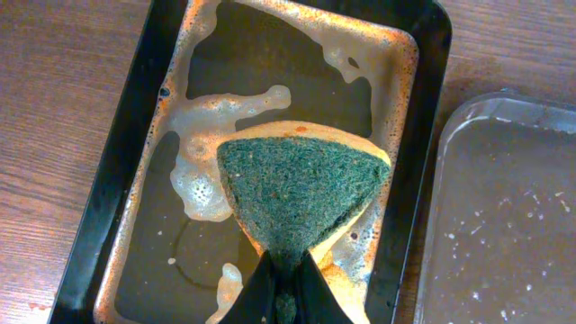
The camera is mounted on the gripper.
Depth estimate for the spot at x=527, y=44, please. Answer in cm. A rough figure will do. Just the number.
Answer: 23
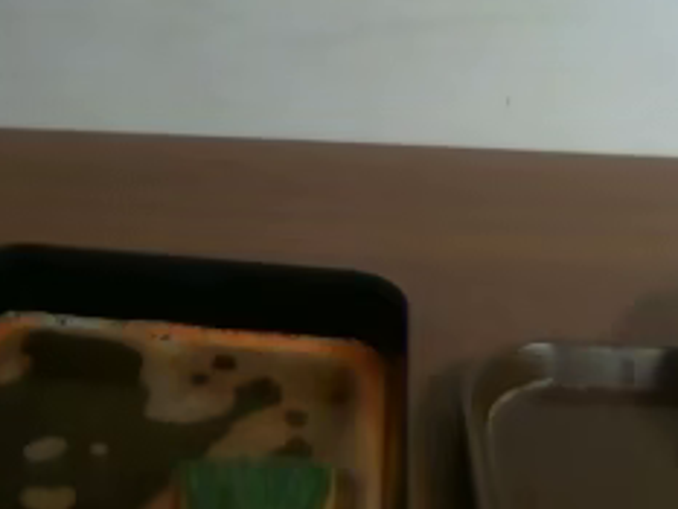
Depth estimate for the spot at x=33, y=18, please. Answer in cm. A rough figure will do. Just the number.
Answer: 58
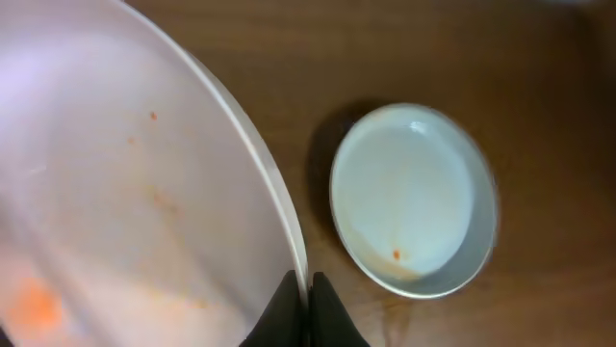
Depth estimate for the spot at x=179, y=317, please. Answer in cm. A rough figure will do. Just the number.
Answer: 14
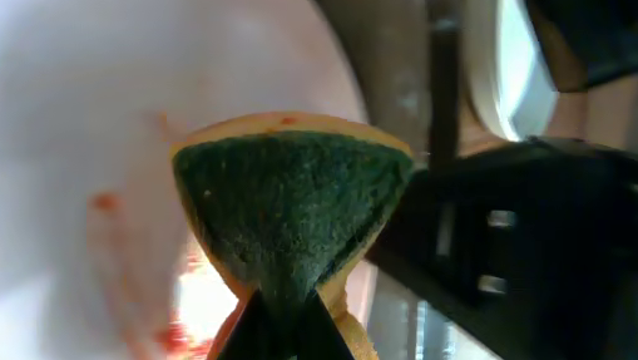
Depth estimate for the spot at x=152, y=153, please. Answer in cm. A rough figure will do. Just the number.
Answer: 11
